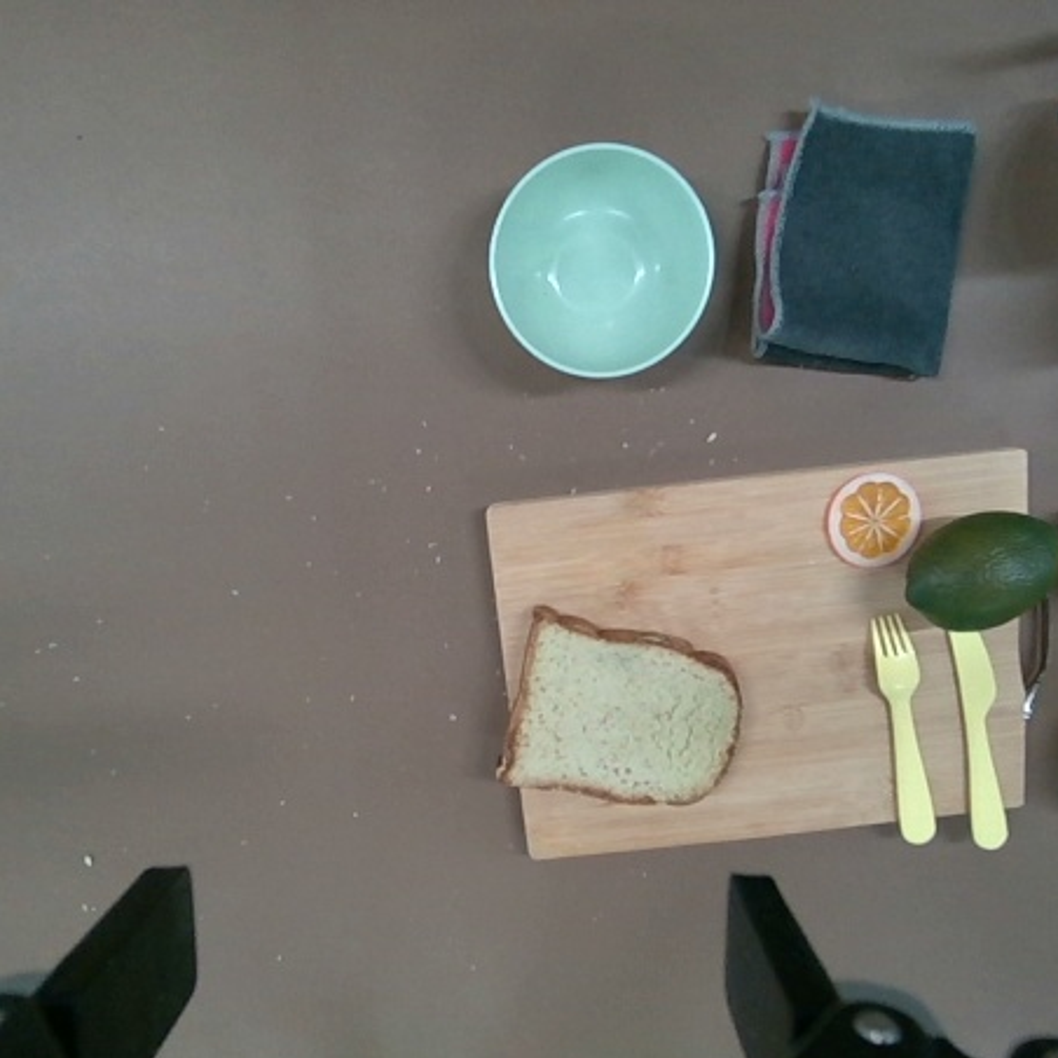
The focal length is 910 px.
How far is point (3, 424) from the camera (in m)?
0.56
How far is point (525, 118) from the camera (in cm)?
51.8
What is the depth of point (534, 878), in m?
0.62
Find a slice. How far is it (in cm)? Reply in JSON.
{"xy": [623, 710], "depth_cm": 56.0}
